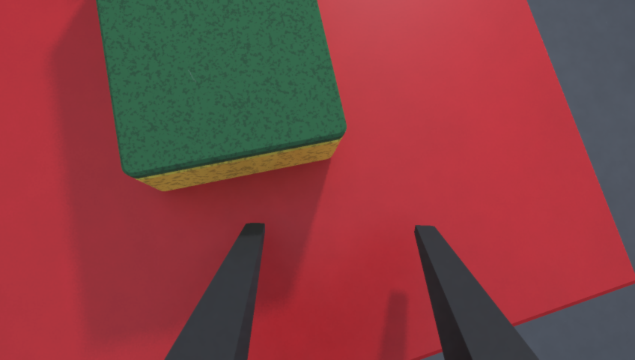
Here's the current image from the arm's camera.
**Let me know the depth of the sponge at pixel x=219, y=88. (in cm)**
Approx. 13.2 centimeters.

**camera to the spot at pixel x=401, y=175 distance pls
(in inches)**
Approx. 6.8 inches.

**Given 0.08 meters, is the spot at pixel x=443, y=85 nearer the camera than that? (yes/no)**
No.

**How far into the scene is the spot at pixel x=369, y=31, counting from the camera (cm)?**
Approx. 18.1 centimeters.

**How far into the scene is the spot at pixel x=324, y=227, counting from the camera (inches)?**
Approx. 6.5 inches.

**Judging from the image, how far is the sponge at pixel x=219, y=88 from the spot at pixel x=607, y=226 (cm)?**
Approx. 17.2 centimeters.

